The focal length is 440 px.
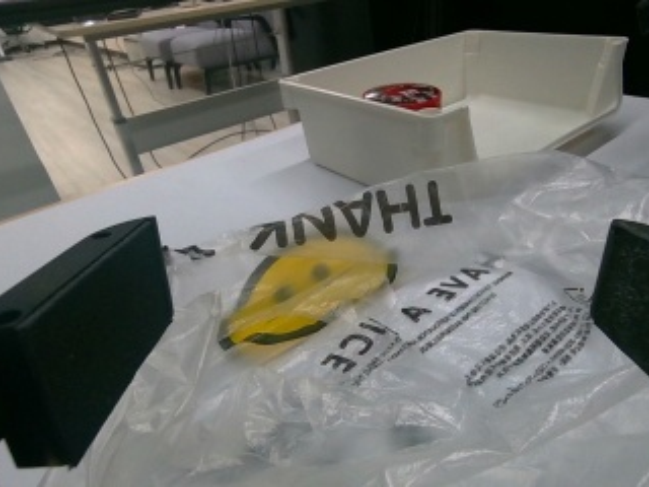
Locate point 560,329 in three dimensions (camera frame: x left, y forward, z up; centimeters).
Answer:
(-12.1, 21.7, -4.4)

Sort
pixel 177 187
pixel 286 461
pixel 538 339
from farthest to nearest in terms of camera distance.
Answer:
pixel 177 187, pixel 538 339, pixel 286 461

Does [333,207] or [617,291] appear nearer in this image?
[617,291]

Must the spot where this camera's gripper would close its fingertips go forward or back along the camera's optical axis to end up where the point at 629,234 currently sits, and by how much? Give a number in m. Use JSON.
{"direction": "back", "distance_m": 0.030}

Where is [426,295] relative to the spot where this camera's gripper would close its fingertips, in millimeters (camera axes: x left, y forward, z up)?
(-43, 143, -28)

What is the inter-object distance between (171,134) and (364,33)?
827 mm

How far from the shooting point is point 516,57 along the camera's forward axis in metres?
0.511

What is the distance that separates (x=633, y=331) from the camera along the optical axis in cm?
8.3

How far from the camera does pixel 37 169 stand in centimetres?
142.5

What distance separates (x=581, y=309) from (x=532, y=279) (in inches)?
1.34

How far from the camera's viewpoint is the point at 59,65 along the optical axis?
4.508 m

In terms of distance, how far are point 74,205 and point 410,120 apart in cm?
32.0

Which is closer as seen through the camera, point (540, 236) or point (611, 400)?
point (611, 400)

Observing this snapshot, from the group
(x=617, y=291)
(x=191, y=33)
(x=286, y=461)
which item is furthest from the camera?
(x=191, y=33)

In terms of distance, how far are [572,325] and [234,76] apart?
2906 millimetres

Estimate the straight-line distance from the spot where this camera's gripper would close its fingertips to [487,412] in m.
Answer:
0.107

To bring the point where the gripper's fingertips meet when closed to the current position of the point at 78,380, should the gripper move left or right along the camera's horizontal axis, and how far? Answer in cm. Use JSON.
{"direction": "left", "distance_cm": 5.3}

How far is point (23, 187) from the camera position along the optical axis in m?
1.386

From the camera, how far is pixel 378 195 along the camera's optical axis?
0.263 metres

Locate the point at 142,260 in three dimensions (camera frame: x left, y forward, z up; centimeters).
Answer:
(3.3, 8.3, -0.3)

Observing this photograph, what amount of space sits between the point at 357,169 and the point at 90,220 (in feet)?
0.775

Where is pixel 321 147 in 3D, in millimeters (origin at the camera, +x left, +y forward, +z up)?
(2, 419, 91)

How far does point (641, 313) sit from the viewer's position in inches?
3.15

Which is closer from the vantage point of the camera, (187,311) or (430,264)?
(187,311)

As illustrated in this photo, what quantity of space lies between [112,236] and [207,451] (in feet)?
0.366

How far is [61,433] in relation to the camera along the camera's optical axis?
6.3 cm

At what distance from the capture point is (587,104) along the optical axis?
46.5cm
